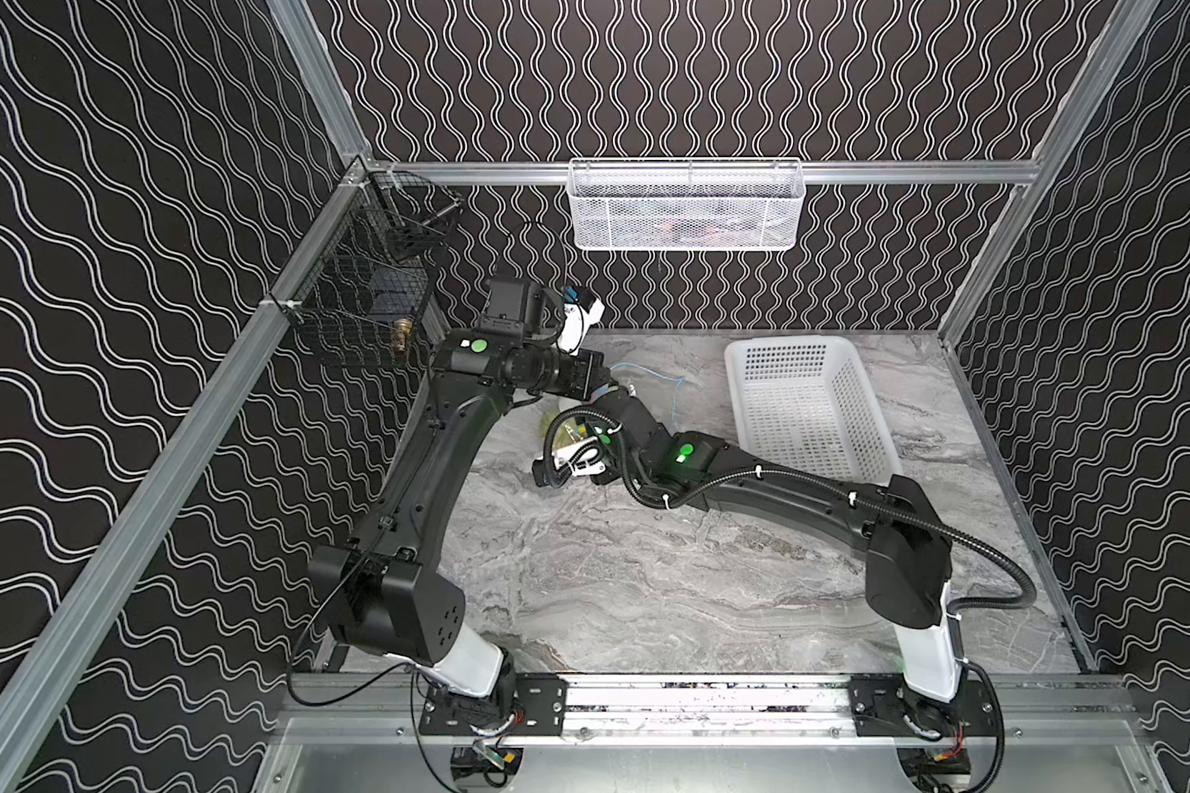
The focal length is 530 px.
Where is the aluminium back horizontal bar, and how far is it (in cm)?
(377, 171), 92.7 cm
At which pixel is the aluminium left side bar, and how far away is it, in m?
(246, 347), 0.666 m
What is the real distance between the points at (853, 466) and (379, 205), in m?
0.99
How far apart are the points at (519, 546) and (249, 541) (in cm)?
37.1
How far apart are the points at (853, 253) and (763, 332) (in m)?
0.27
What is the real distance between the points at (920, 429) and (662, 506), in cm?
69.6
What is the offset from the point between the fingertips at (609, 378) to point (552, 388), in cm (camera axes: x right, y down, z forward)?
-6.0, 1.6, -11.2
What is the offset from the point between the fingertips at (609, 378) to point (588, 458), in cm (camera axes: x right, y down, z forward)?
-1.8, 10.6, -8.7
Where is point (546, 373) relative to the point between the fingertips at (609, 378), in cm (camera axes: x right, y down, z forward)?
-6.2, -0.3, -13.5
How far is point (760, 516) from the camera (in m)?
0.55
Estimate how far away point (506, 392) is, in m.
0.55
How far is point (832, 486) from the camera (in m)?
0.52
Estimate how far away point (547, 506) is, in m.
0.96
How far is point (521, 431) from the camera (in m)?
1.06
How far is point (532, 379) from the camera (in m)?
0.63
